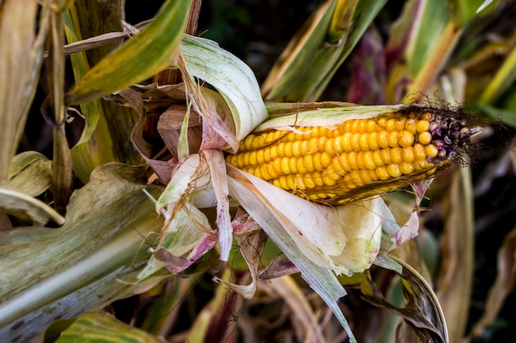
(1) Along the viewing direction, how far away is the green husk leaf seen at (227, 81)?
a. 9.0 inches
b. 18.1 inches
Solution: b
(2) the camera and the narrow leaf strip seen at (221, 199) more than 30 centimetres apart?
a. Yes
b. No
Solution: a
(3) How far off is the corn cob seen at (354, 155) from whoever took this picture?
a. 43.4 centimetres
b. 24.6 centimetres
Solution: a
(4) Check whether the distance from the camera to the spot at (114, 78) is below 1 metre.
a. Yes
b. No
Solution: a
